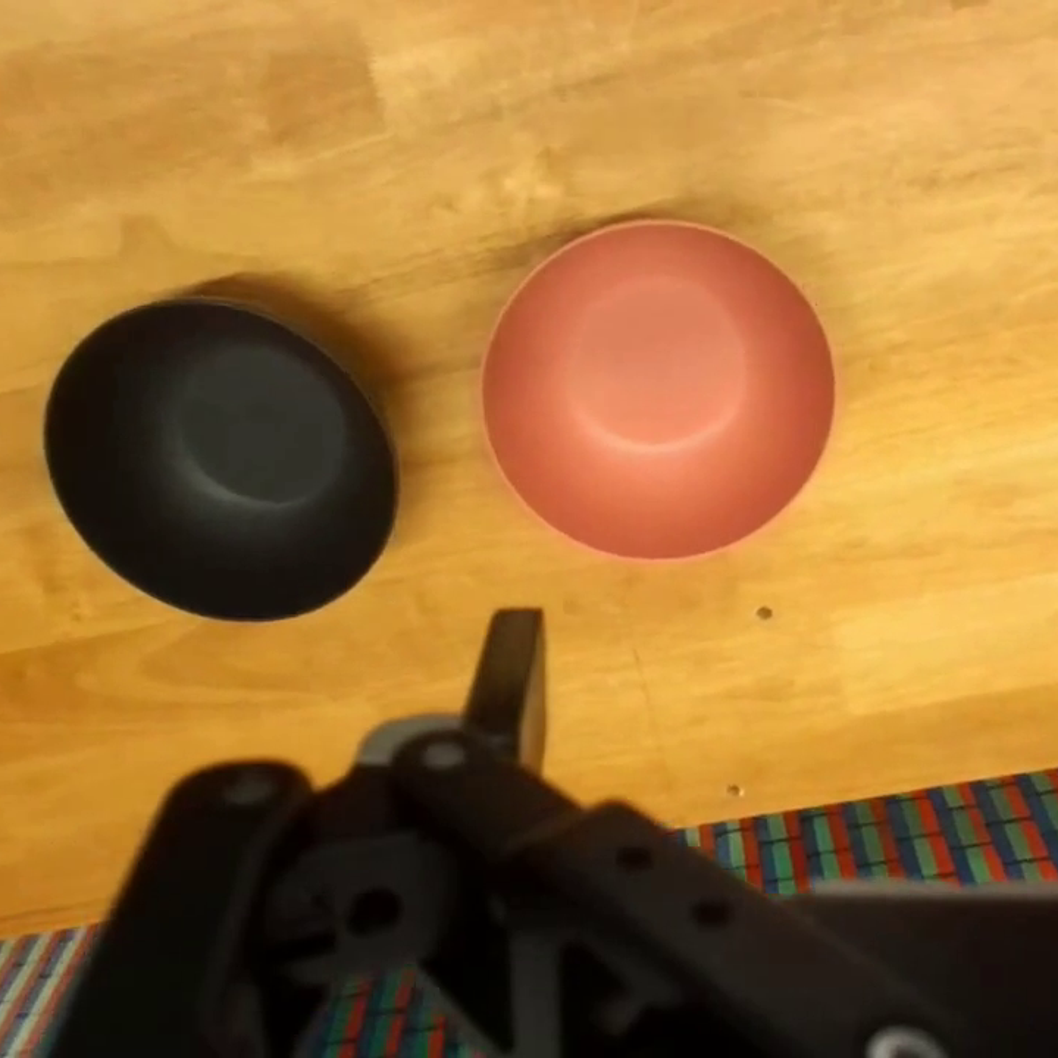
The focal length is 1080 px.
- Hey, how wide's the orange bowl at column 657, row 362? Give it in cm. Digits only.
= 17.2
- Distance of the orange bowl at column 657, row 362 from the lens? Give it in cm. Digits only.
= 56.8
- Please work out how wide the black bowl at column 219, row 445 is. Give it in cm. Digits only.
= 17.2
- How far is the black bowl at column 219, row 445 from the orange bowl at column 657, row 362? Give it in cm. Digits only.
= 24.3
